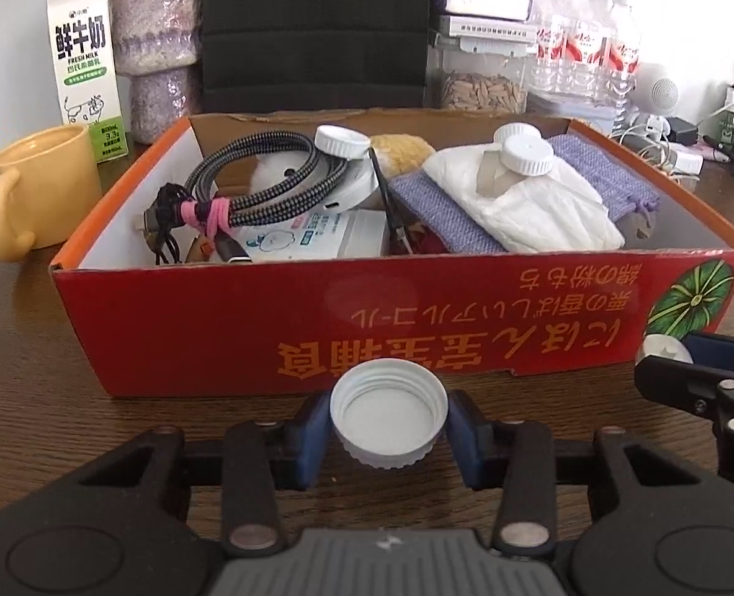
Say the depth of pixel (336,149). Reply in plain English.
Answer:
The z-distance from the camera to pixel (336,149) is 231 mm.
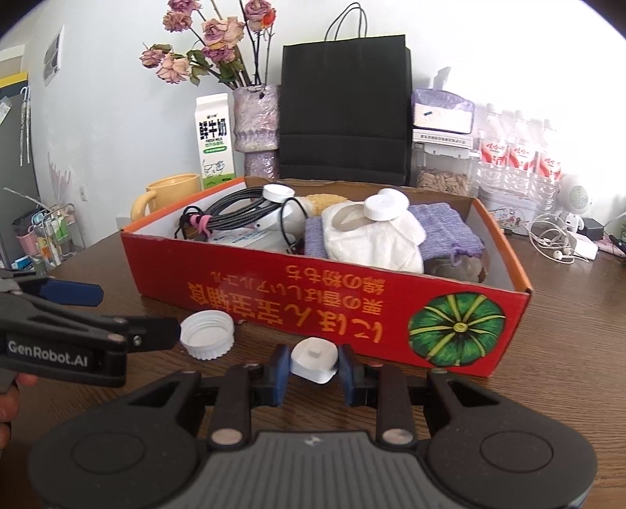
Say the depth of pixel (429,195). Reply in plain English.
Answer:
The z-distance from the camera to pixel (429,195) is 331 mm.
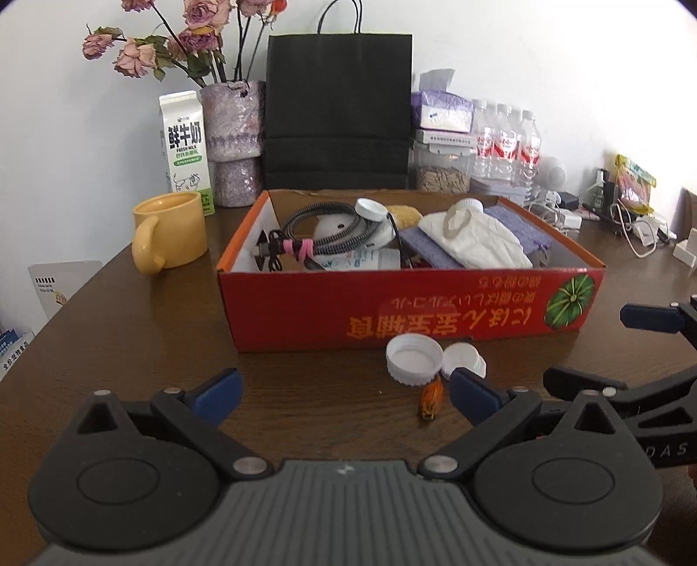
Say the depth of pixel (455,344). Reply in plain English.
Answer:
The z-distance from the camera to pixel (455,344) is 228 mm.
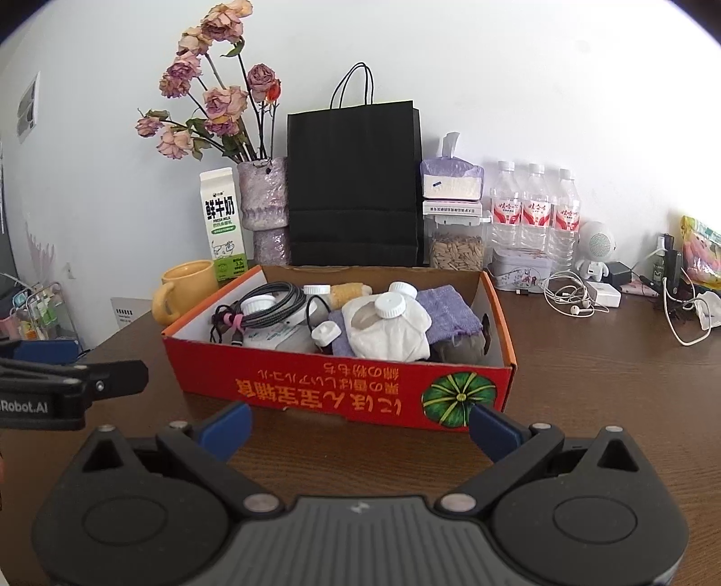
Say the depth of pixel (254,455). Reply in plain English.
Answer:
The z-distance from the camera to pixel (254,455) is 254 mm.
